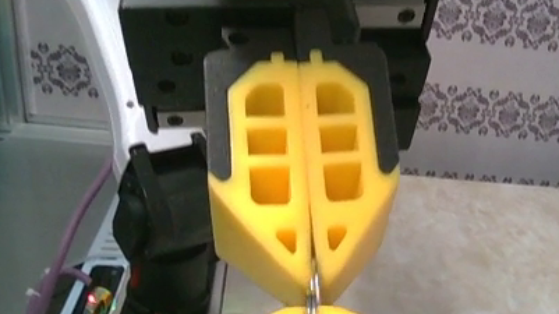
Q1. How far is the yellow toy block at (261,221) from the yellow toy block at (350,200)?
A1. Around 2.7 cm, point to point.

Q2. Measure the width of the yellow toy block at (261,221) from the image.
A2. My estimate is 2.4 cm.

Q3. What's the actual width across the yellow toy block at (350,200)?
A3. 2.4 cm

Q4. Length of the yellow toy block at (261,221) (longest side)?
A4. 5.9 cm, roughly.

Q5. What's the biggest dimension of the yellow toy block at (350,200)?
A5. Around 5.5 cm, longest side.

